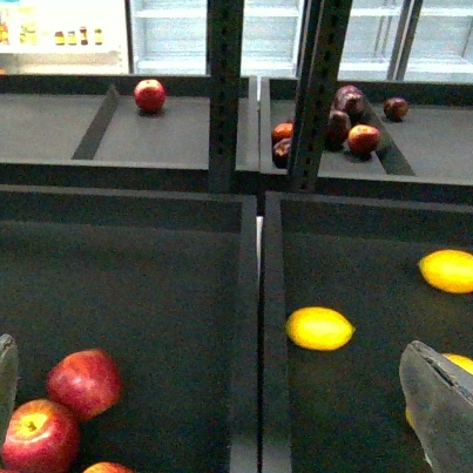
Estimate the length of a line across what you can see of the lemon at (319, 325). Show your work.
Physical span: about 6.0 cm
Opposite edges: (319, 306), (319, 350)
Span in pixels = 350 - 306 = 44 px
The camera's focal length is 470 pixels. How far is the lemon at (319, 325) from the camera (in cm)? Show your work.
Distance = focal length * physical span / span in pixels = 470 * 6.0 / 44 = 64.1 cm
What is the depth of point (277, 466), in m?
0.432
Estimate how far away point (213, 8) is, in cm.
75.3
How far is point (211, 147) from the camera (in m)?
0.885
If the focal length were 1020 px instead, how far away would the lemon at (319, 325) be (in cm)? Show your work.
Distance = focal length * physical span / span in pixels = 1020 * 6.0 / 44 = 139.1 cm
